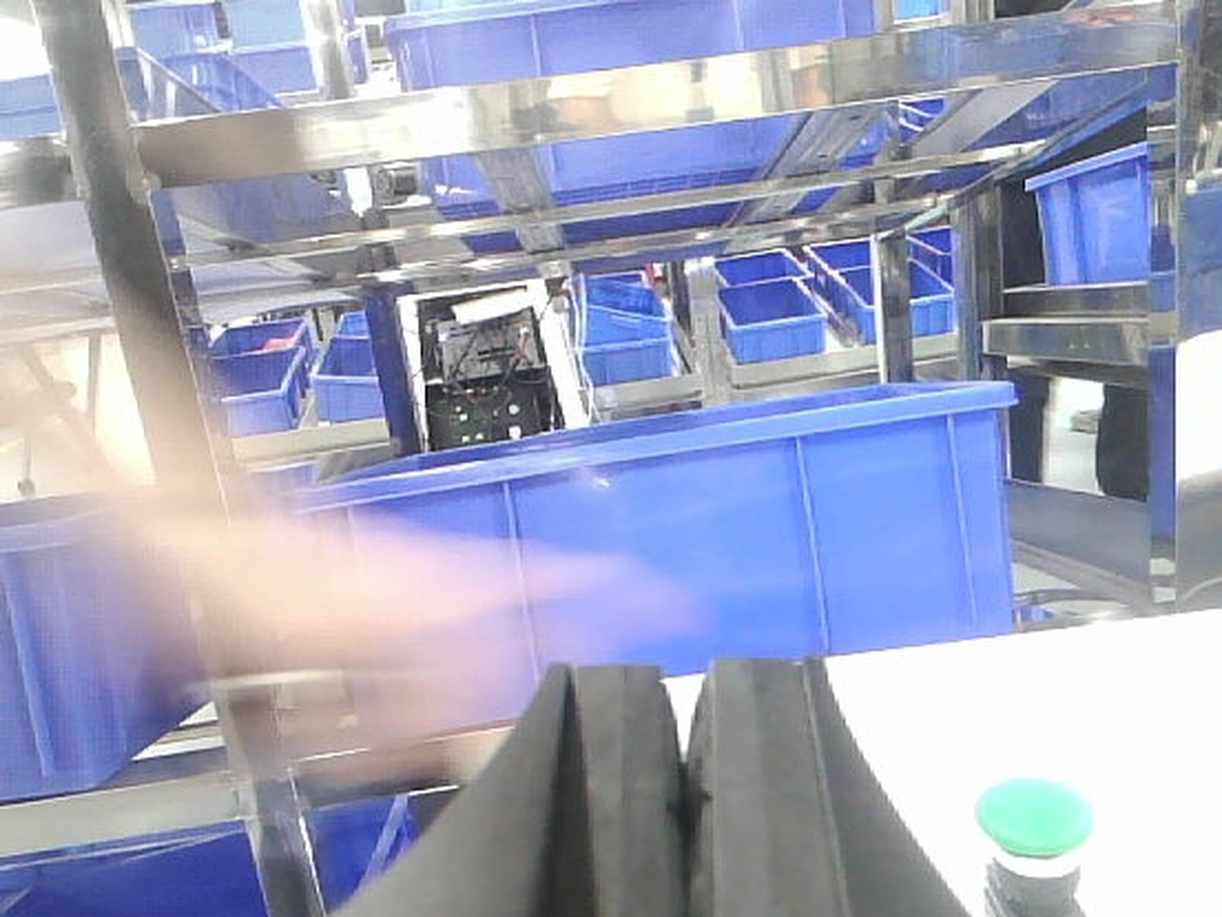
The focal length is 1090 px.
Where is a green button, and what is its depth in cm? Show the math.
Position in the image: (1034, 827)
Edges: (977, 819), (1092, 819)
Apparent size = 1092 - 977 = 115 px
Actual size ≈ 3.6 cm
Distance = focal length · actual size / apparent size = 1090 · 3.6 / 115 = 34.1 cm
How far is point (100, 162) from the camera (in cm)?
61.8
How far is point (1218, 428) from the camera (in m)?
0.716
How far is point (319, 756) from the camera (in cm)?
71.4
